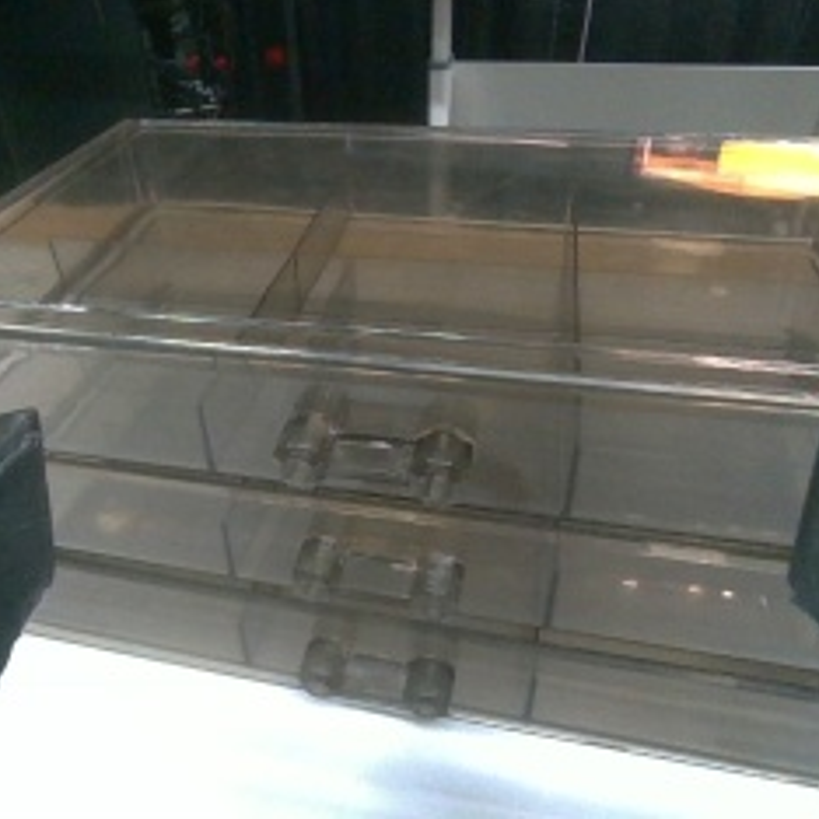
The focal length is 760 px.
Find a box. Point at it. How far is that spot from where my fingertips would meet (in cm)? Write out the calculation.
Where the fingertips would meet: pixel (402, 443), depth ≈ 11.2 cm
Box: pixel (439, 372), depth ≈ 13.1 cm
Ahead = object depth - fingertip depth = 13.1 - 11.2 = 1.9 cm
Right of the fingertips ≈ 0.8 cm
Down from the fingertips ≈ -1.1 cm
Straight-line distance = √(ahead² + right² + down²) = √(1.9² + 0.8² + (-1.1)²) = 2.3 cm
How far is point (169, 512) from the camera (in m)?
0.170
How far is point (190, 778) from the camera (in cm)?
18.0
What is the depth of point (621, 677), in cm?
16.4
